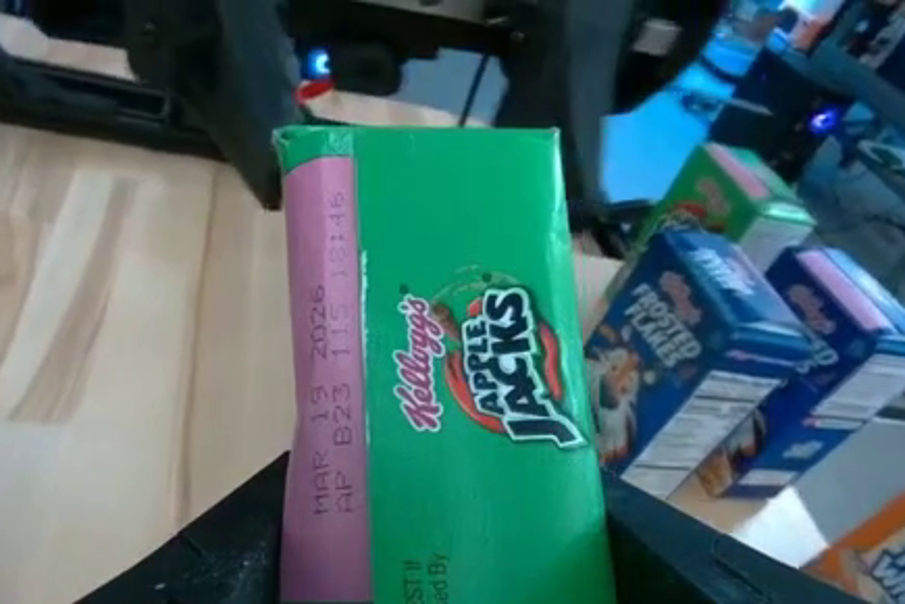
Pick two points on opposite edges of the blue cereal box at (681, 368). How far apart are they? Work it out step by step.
Real size ≈ 8.2 cm
Opposite edges: (612, 299), (737, 424)
Size in the image = √((737 − 612)² + (424 − 299)²) = 177 px
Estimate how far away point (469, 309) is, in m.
0.09
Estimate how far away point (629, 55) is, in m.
0.19
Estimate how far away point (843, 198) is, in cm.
326.0
